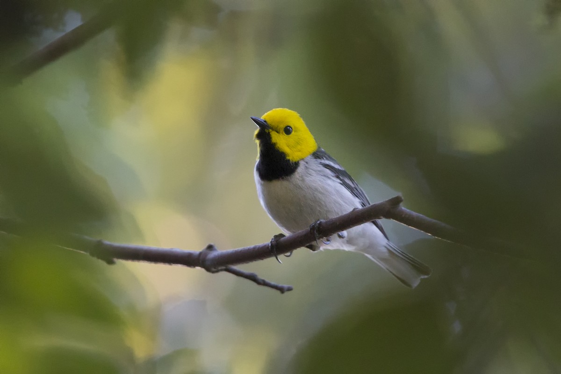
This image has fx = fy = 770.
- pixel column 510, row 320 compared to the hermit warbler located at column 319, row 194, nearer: pixel column 510, row 320
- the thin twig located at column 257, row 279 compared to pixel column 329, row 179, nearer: thin twig located at column 257, row 279
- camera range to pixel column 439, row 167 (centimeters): 18
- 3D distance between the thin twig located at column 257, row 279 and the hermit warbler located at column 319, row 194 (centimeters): 7
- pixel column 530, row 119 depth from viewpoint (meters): 0.18
